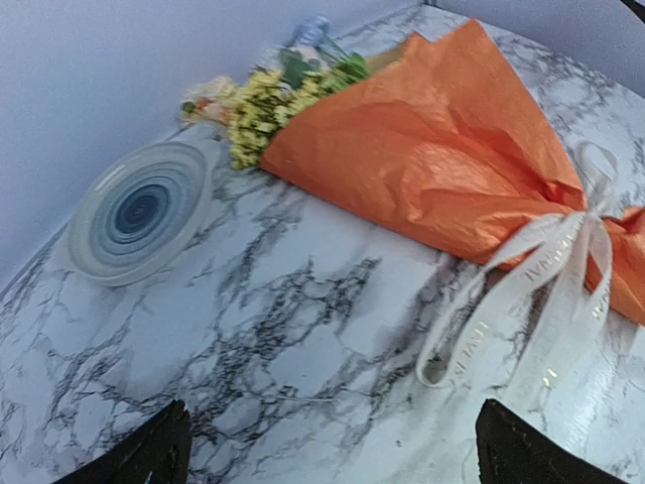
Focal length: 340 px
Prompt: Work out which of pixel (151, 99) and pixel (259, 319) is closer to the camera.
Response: Pixel (259, 319).

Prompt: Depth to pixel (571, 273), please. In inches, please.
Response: 8.4 inches.

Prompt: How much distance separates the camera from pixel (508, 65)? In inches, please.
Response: 10.0 inches.

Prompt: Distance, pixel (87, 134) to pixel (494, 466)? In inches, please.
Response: 19.1 inches.

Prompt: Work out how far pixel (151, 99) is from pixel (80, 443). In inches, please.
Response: 15.9 inches.

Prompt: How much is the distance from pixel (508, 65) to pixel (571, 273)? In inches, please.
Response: 7.7 inches.

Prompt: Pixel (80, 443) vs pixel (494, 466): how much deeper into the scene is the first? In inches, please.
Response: 5.3 inches.

